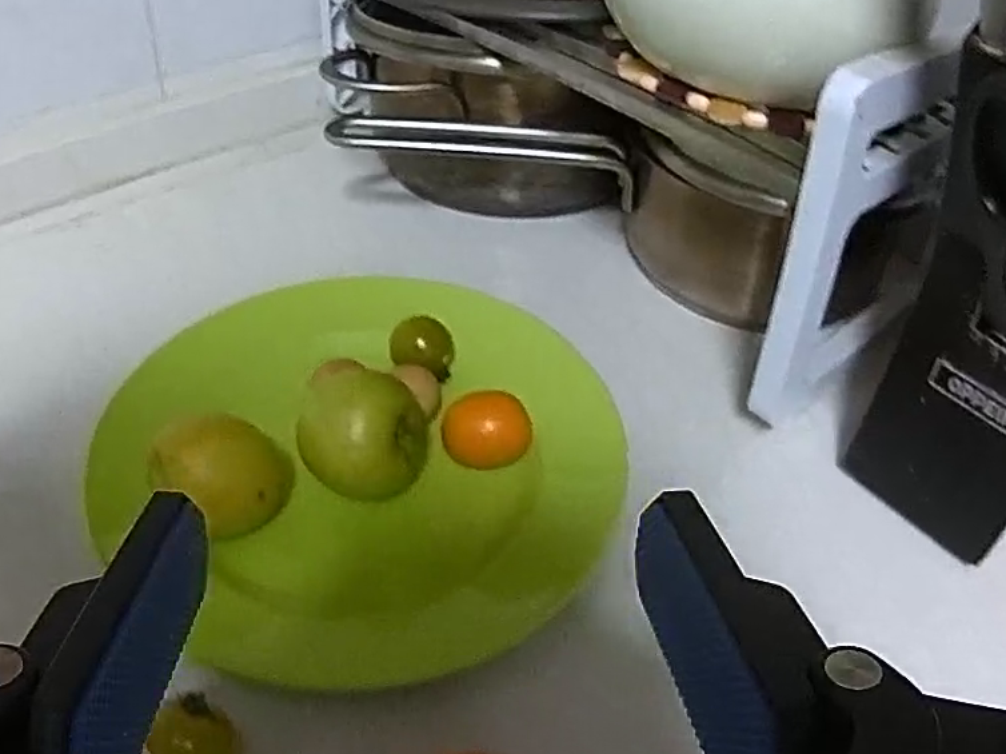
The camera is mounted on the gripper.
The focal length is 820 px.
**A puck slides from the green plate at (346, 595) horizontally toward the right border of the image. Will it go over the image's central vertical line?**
Yes

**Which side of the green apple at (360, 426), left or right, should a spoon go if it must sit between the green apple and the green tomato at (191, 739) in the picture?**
Left

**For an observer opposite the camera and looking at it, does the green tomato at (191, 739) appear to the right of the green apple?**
Yes

